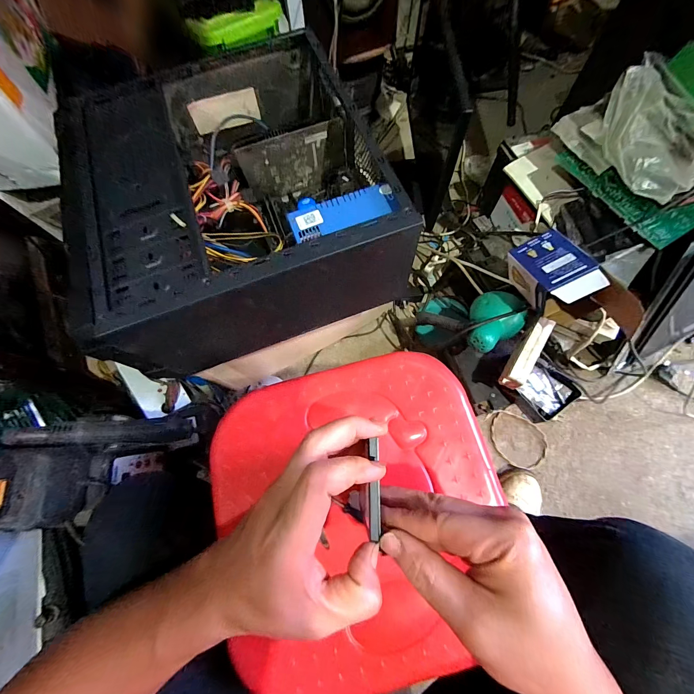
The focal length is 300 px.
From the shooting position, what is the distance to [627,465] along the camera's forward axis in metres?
0.673

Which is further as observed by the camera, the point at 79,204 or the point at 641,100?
the point at 641,100

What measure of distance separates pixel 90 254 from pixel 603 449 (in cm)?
99.6

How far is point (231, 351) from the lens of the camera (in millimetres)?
457

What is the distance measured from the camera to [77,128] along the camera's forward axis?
1.304ft

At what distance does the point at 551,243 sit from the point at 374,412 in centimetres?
45.5

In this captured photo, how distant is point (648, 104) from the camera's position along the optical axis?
46.3cm

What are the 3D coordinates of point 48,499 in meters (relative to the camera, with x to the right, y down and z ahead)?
(-0.348, 0.177, 0.356)

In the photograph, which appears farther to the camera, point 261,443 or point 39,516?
point 39,516

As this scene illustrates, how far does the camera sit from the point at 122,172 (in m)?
0.385

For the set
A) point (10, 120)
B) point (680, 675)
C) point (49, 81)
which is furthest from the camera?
point (49, 81)

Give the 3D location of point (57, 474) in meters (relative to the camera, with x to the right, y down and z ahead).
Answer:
(-0.352, 0.155, 0.370)

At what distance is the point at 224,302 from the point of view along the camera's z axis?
33.5cm

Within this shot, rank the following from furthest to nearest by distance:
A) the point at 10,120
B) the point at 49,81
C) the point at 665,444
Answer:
the point at 665,444 > the point at 49,81 > the point at 10,120

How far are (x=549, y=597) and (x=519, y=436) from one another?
63.9 cm

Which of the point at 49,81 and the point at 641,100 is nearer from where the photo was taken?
the point at 641,100

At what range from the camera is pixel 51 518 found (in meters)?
0.362

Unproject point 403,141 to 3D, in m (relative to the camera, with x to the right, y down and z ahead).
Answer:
(0.181, -0.653, 0.971)

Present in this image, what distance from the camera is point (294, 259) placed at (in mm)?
333

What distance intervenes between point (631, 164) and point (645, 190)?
4.9 cm

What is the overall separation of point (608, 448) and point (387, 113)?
1.139 m

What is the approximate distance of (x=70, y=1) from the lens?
1.835 feet

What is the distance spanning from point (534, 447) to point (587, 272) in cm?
42.1
